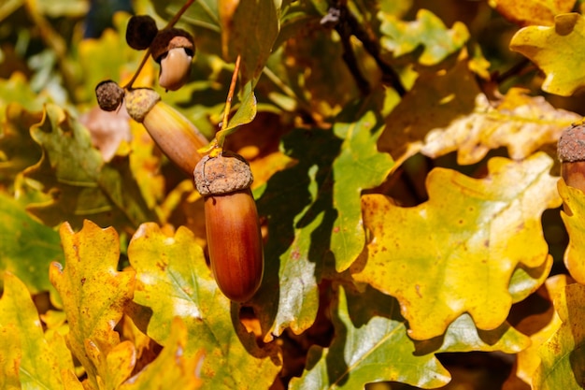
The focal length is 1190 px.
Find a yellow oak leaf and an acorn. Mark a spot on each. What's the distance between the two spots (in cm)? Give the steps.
Yellow oak leaf: pixel (459, 244), depth: about 29.1 cm
Acorn: pixel (231, 224), depth: about 26.8 cm
Offset across the image: about 5.5 cm
Depth offset = 29.1 - 26.8 = 2.3 cm
Straight-line distance = sqrt(offset across the image^2 + depth offset^2) = sqrt(5.5^2 + 2.3^2) = 6.0 cm
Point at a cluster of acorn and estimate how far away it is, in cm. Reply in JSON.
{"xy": [185, 152], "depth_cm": 28.5}
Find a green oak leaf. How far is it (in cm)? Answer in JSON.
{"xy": [355, 180], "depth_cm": 30.4}
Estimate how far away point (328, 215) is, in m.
0.298
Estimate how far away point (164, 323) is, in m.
0.288
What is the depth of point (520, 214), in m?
0.296
